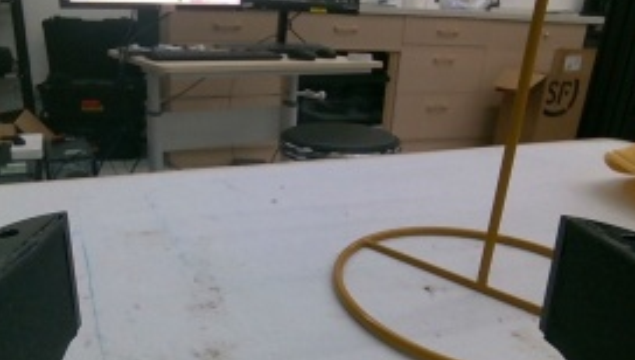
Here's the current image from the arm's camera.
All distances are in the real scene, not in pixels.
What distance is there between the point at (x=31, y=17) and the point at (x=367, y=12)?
About 187.3 cm
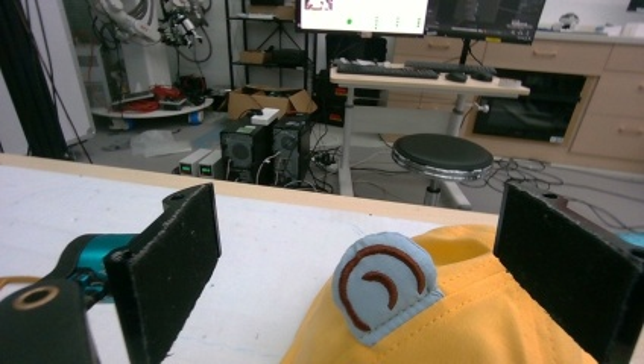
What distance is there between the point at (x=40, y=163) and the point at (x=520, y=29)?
About 181.2 cm
